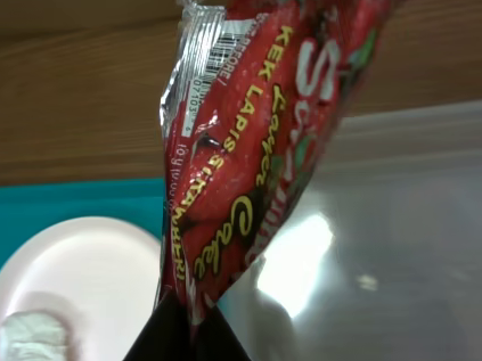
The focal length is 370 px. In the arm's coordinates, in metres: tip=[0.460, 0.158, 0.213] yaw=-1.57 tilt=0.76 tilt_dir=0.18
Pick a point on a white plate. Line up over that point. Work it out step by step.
White plate: pixel (80, 273)
Spot straight below the gripper: (232, 302)
Gap right in the picture ≈ -0.131 m
Gap up in the picture ≈ 0.022 m
Picture right, in the arm's axes = (cos(yaw), sin(yaw)) = (cos(-1.57), sin(-1.57)) = (0.001, -1.000)
Picture up, in the arm's axes = (-sin(yaw), cos(yaw)) = (1.000, 0.001)
Move = gap right · picture right + gap up · picture up = -0.131 · (0.001, -1.000) + 0.022 · (1.000, 0.001) = (0.022, 0.131) m
Goal = tip + move = (0.460, 0.158) + (0.022, 0.131) = (0.482, 0.289) m
Length of the move = √(0.022² + 0.131²) = 0.133 m
Lined up already (within 0.02 m)? 0.133 ≥ 0.02, so no
